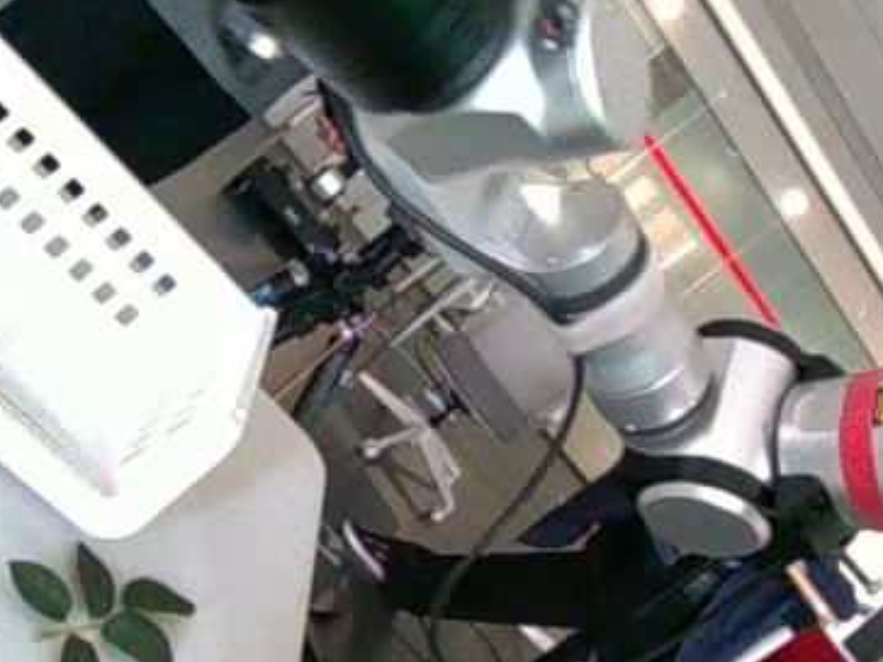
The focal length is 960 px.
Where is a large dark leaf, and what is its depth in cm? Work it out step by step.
Location: (139, 638)
Edges: (111, 619), (171, 660)
Apparent size = sqrt((171 - 111)**2 + (660 - 619)**2) = 73 px
Real size ~ 4.6 cm
Distance = focal length * real size / apparent size = 960 * 4.6 / 73 = 60.5 cm
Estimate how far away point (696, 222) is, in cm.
539.3
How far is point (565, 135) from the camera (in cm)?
39.3
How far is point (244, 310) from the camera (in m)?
0.804
